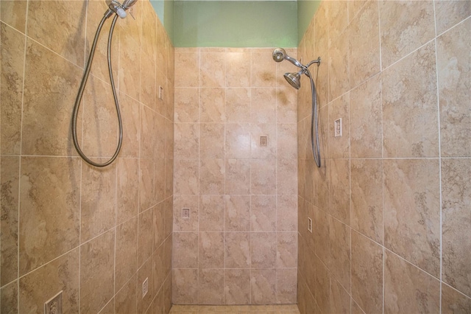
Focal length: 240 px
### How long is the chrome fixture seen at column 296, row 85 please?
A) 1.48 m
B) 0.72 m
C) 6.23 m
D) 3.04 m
B) 0.72 m

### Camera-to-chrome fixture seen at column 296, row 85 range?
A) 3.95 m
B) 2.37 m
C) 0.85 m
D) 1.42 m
D) 1.42 m

